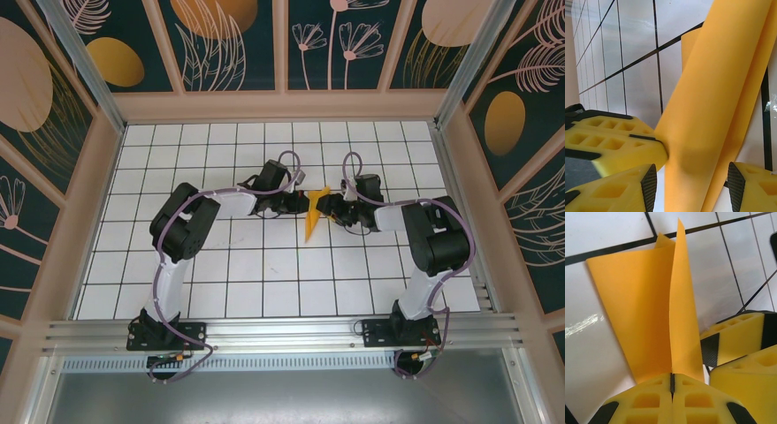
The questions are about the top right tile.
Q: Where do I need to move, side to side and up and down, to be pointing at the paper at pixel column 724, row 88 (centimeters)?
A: right 1.4 cm, then up 4.5 cm
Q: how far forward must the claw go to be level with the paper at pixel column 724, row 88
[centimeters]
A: 0.7 cm
